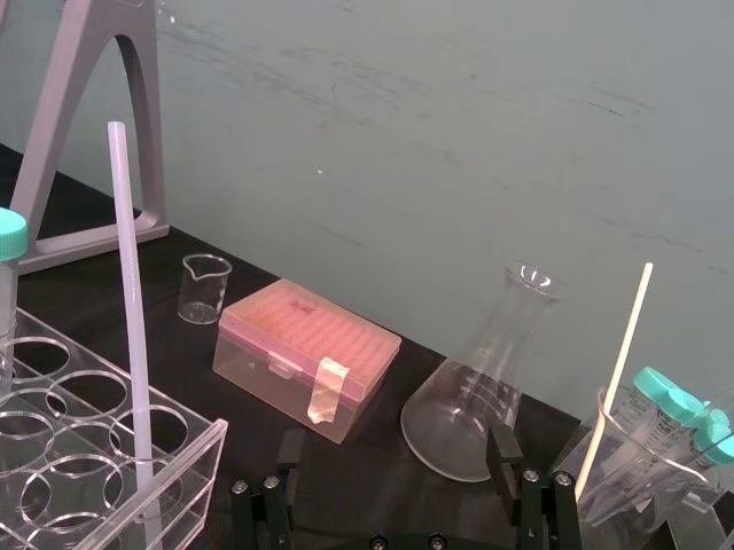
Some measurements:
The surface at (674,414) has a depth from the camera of 26.7 cm.
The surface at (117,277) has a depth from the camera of 40.6 cm.
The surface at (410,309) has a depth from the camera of 75.2 cm.
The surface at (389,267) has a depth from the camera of 74.1 cm.
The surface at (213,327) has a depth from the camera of 38.9 cm.
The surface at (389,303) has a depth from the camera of 76.1 cm.
